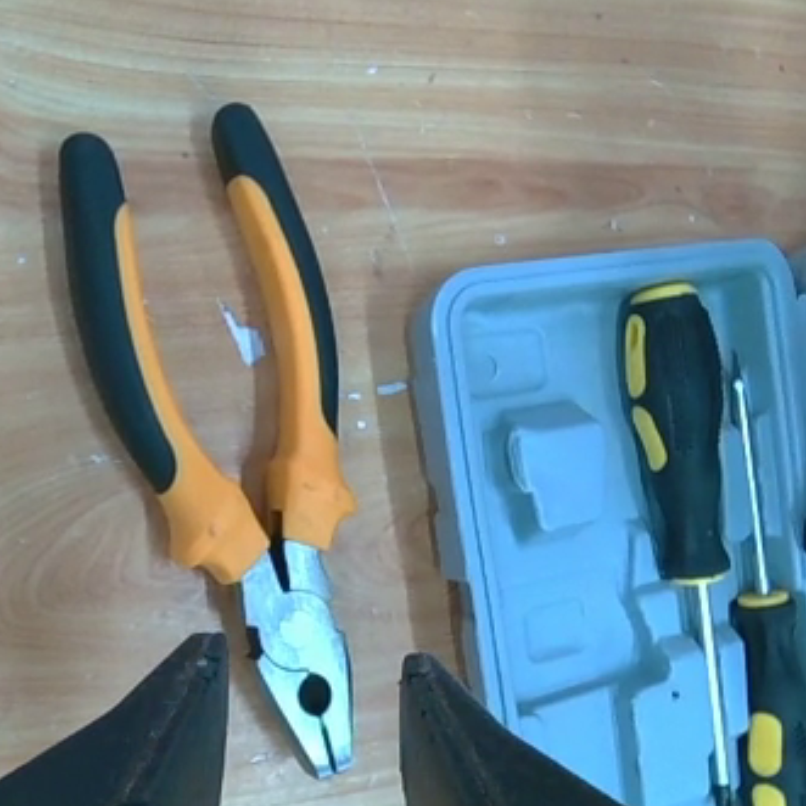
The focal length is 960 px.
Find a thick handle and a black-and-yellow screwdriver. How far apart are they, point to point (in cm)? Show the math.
Thick handle: pixel (215, 529), depth ≈ 21.8 cm
Black-and-yellow screwdriver: pixel (670, 339), depth ≈ 25.7 cm
Difference across the image ≈ 13.0 cm
Depth difference = 25.7 − 21.8 = 3.9 cm
Straight-line distance = √(difference across the image² + depth difference²) = √(13.0² + 3.9²) = 13.6 cm
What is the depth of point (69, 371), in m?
0.23
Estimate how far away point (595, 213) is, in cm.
27.6
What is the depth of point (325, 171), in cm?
24.6
